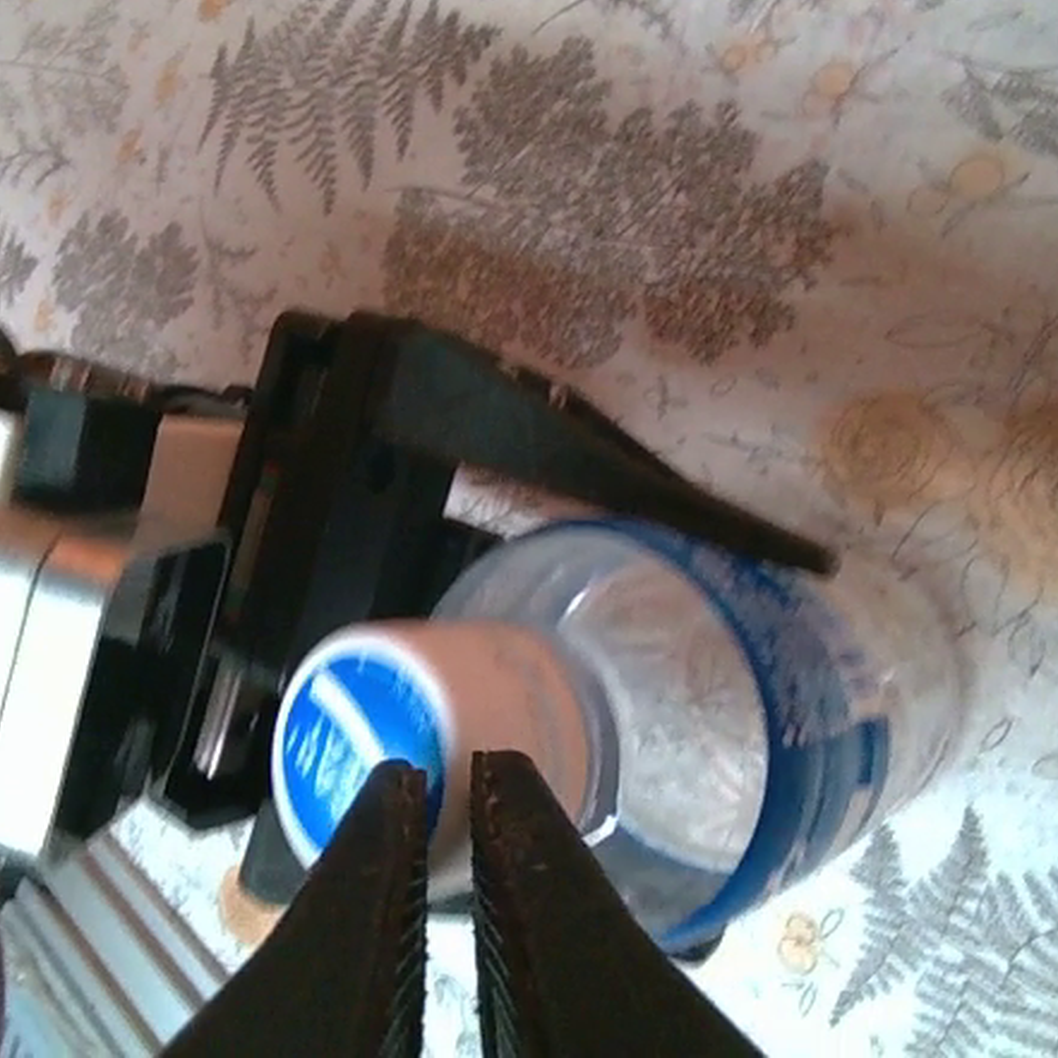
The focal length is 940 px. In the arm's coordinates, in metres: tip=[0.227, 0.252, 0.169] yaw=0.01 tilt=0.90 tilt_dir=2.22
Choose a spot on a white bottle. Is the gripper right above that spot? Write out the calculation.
White bottle: pixel (723, 711)
Spot straight below the gripper: (555, 785)
Gap right in the image ≈ 0.014 m
Gap up in the image ≈ 0.008 m
Image right, in the arm's axes = (cos(yaw), sin(yaw)) = (cos(0.01), sin(0.01)) = (1.000, 0.010)
Image up, in the arm's axes = (-sin(yaw), cos(yaw)) = (-0.010, 1.000)
Move = gap right * image right + gap up * image up = 0.014 * (1.000, 0.010) + 0.008 * (-0.010, 1.000) = (0.014, 0.008) m
Goal = tip + move = (0.227, 0.252) + (0.014, 0.008) = (0.241, 0.260) m
Distance to move = sqrt(0.014^2 + 0.008^2) = 0.016 m
Lined up (within 0.02 m)? 0.016 < 0.02, so yes
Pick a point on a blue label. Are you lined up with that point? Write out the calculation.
Blue label: pixel (361, 711)
Spot straight below the gripper: (555, 785)
Gap right in the image ≈ -0.010 m
Gap up in the image ≈ 0.009 m
Image right, in the arm's axes = (cos(yaw), sin(yaw)) = (cos(0.01), sin(0.01)) = (1.000, 0.010)
Image up, in the arm's axes = (-sin(yaw), cos(yaw)) = (-0.010, 1.000)
Move = gap right * image right + gap up * image up = -0.010 * (1.000, 0.010) + 0.009 * (-0.010, 1.000) = (-0.010, 0.009) m
Goal = tip + move = (0.227, 0.252) + (-0.010, 0.009) = (0.217, 0.261) m
Distance to move = sqrt((-0.010)^2 + 0.009^2) = 0.013 m
Lined up (within 0.02 m)? 0.013 < 0.02, so yes
